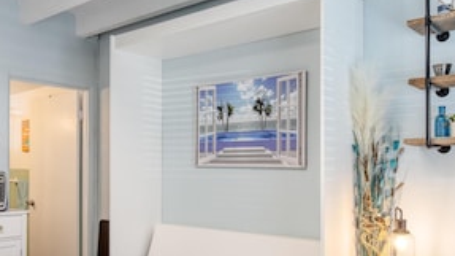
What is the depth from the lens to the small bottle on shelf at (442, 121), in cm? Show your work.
Edge pixels: (442, 105), (441, 138)
True size parallel to the image plane ≈ 16.9 cm
Size in the image = sqrt((442 - 441)^2 + (138 - 105)^2) = 33 px
Focal length ≈ 480 px
Depth = focal length * true size / size in the image = 480 * 16.9 / 33 = 245.8 cm
